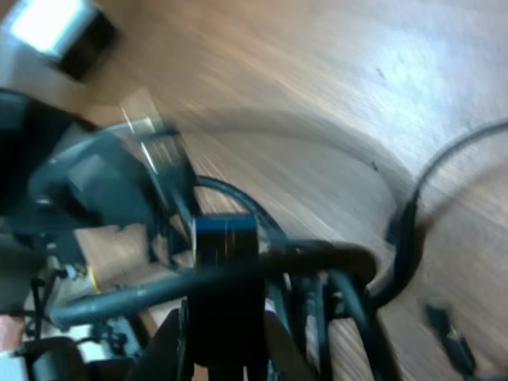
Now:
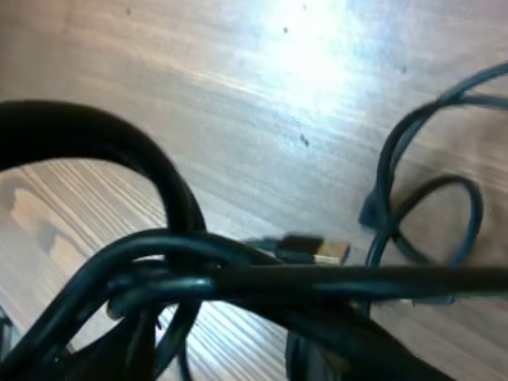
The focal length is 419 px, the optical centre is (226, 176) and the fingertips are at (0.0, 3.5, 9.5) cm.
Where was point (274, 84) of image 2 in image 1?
[361, 115]
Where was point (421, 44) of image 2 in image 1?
[488, 109]
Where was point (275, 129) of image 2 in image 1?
[353, 152]
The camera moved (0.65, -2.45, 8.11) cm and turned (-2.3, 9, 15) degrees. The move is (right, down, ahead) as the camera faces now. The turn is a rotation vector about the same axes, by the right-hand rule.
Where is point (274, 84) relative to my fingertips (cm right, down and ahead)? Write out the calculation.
Same point in image 1: (361, 115)
Lens distortion: small
Corrected for the turn = (361, 115) rotated by (2.3, -9, -15) degrees = (271, 77)
Parallax in y = 77 − 84 = -7 px, too small to triangulate
Depth by eye ≈ 32.0 cm
Right of the camera = (x − centre x) × depth ÷ focal length = (274 − 226) × 32.0 ÷ 419 = 3.7 cm
Down from the camera = (y − centre y) × depth ÷ focal length = (84 − 176) × 32.0 ÷ 419 = -7.0 cm
Offset = (right, down, depth) − fingertips = (3.7, -7.0, 32.0) − (0.0, 3.5, 9.5) = (3.7, -10.5, 22.5) cm
Is that point where the fingertips would close? no
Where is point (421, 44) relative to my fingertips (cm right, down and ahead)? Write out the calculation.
Same point in image 1: (488, 109)
Lens distortion: small
Corrected for the turn = (488, 109) rotated by (2.3, -9, -15) degrees = (381, 44)
Parallax in x = 381 − 421 = -40 px
Pixels from centre = 381 − 226 = 155 px
Depth = (focal length × move right − pixels from centre × move ahead) ÷ parallax = (419 × 0.65 − 155 × 8.11) ÷ (-40) = (272.35 − 1257.05) ÷ (-40) = -984.7 ÷ (-40) = 24.6 cm
Right of the camera ≈ 11.6 cm
Down from the camera ≈ -7.9 cm
Offset = (right, down, depth) − fingertips = (11.6, -7.9, 24.6) − (0.0, 3.5, 9.5) = (11.6, -11.4, 15.1) cm
Is that point where the fingertips would close? no
